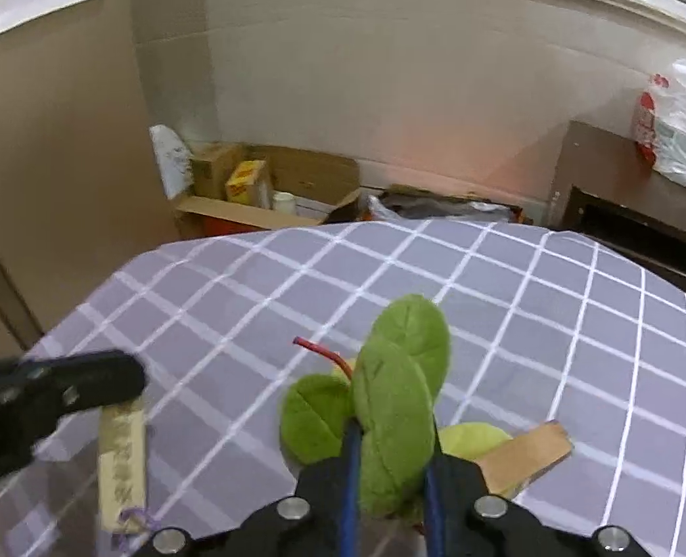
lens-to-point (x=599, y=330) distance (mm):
174
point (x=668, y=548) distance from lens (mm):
86
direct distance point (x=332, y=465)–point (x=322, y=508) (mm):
16
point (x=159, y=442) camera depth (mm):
134
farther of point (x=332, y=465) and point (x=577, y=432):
point (x=577, y=432)
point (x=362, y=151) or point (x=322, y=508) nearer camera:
point (x=322, y=508)
